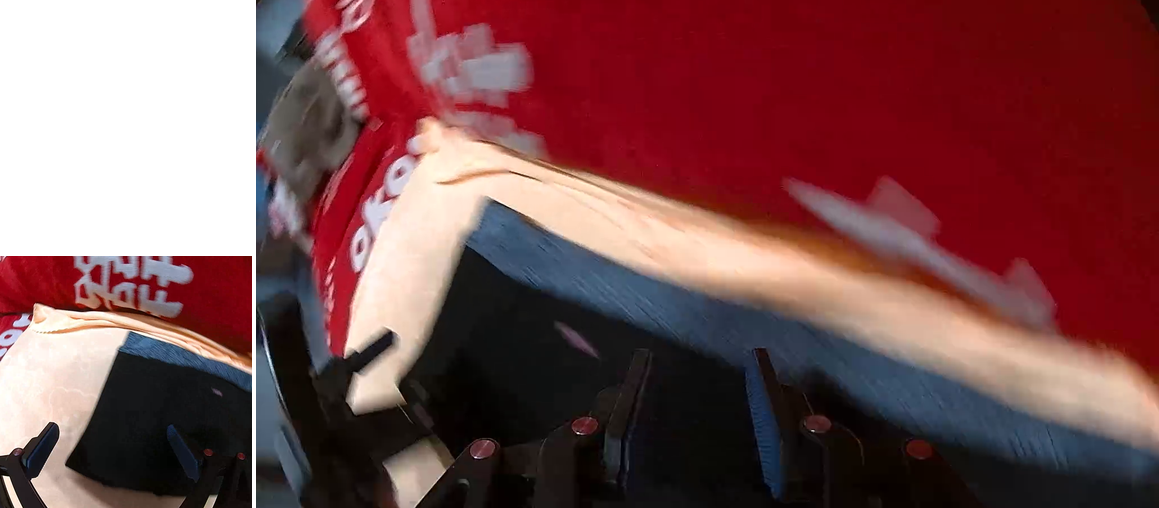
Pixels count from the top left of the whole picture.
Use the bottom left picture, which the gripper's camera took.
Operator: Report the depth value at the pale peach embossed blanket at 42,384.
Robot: roughly 18.4 centimetres
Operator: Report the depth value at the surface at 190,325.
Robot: roughly 20.0 centimetres
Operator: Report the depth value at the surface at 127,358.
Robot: roughly 18.8 centimetres
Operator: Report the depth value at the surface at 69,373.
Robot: roughly 19.4 centimetres
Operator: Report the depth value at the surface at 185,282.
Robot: roughly 14.7 centimetres
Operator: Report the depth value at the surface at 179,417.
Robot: roughly 15.3 centimetres
